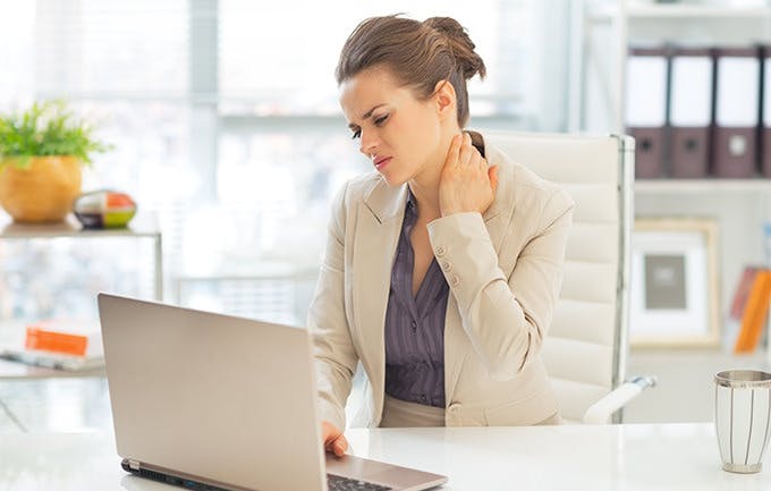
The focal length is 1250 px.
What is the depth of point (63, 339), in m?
2.641
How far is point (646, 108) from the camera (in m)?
3.172
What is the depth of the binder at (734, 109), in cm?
318.4
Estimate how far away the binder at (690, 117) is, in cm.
317.2
